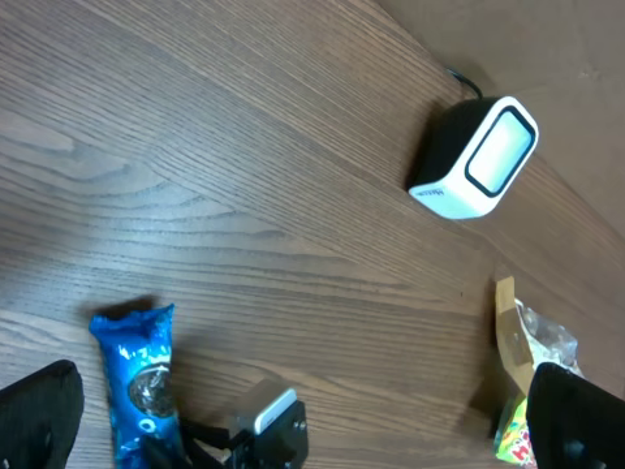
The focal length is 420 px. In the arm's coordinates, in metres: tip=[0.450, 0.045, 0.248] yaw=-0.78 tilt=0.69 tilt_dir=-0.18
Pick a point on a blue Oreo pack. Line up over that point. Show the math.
Blue Oreo pack: at (136, 336)
Spot straight below the gripper: (97, 255)
Offset right in the picture ≈ 0.017 m
Offset up in the picture ≈ -0.055 m
Picture right, in the arm's axes = (cos(yaw), sin(yaw)) = (cos(-0.78), sin(-0.78)) = (0.711, -0.703)
Picture up, in the arm's axes = (-sin(yaw), cos(yaw)) = (0.703, 0.711)
Move = offset right * picture right + offset up * picture up = 0.017 * (0.711, -0.703) + (-0.055) * (0.703, 0.711) = (-0.027, -0.051) m
Target = tip + move = (0.450, 0.045) + (-0.027, -0.051) = (0.423, -0.006) m
Length of the move = sqrt((-0.027)^2 + (-0.051)^2) = 0.058 m
Lined up before moving (within 0.02 m)? 0.058 >= 0.02, so no
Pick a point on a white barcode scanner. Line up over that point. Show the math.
White barcode scanner: at (481, 141)
Spot straight below the gripper: (97, 255)
Offset right in the picture ≈ 0.341 m
Offset up in the picture ≈ 0.101 m
Picture right, in the arm's axes = (cos(yaw), sin(yaw)) = (cos(-0.78), sin(-0.78)) = (0.711, -0.703)
Picture up, in the arm's axes = (-sin(yaw), cos(yaw)) = (0.703, 0.711)
Move = offset right * picture right + offset up * picture up = 0.341 * (0.711, -0.703) + 0.101 * (0.703, 0.711) = (0.313, -0.168) m
Target = tip + move = (0.450, 0.045) + (0.313, -0.168) = (0.763, -0.123) m
Length of the move = sqrt(0.313^2 + (-0.168)^2) = 0.355 m
Lined up before moving (within 0.02 m)? 0.355 >= 0.02, so no
